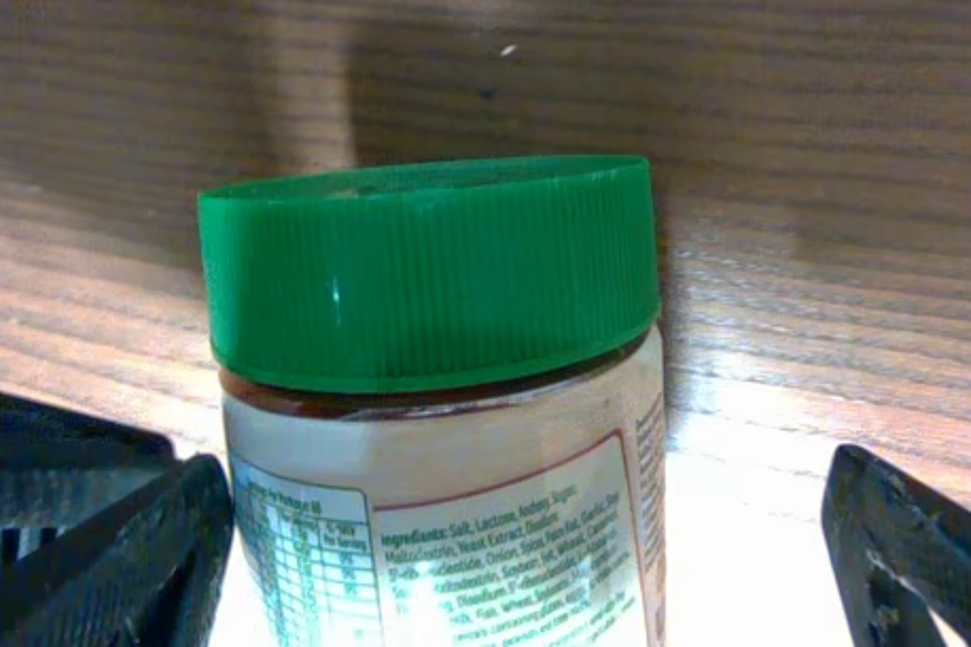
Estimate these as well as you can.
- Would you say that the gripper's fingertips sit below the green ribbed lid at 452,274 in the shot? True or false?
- true
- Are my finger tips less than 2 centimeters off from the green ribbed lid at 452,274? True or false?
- false
